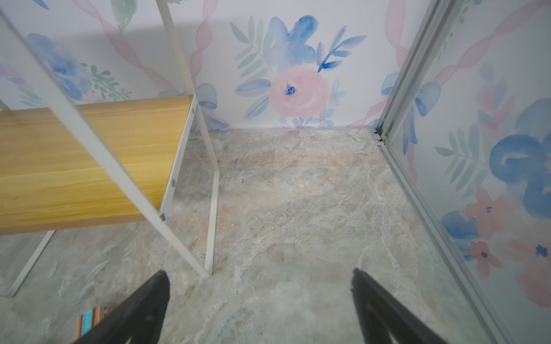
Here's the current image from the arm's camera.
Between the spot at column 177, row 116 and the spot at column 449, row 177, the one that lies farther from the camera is the spot at column 449, row 177.
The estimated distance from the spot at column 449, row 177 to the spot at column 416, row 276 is 0.195 meters.
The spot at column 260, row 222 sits 0.339 meters from the camera.
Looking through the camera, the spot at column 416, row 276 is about 0.272 meters away.
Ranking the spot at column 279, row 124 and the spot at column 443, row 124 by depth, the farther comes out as the spot at column 279, row 124.
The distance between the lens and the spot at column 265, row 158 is 0.439 meters.
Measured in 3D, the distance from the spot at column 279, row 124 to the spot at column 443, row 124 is 0.339 meters.
